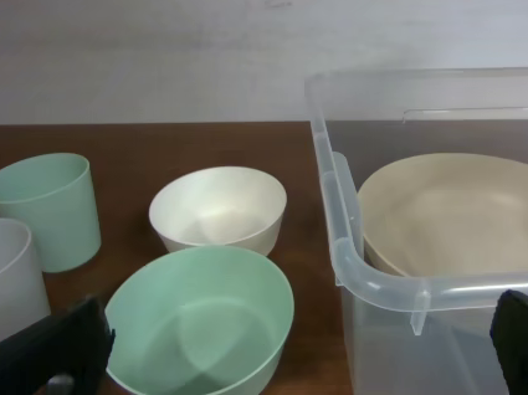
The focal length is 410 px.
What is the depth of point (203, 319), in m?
0.30
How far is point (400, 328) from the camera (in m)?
0.18
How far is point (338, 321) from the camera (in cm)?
30.1
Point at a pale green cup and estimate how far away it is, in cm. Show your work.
Pixel: (46, 181)
Endpoints: (31, 158), (50, 271)
Span in pixels = sqrt((50 - 31)^2 + (271 - 158)^2) = 115 px
True span ≈ 9.8 cm
Distance from the camera = focal length * true span / span in pixels = 410 * 9.8 / 115 = 34.9 cm
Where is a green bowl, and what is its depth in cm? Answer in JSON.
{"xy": [200, 309], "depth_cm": 30.6}
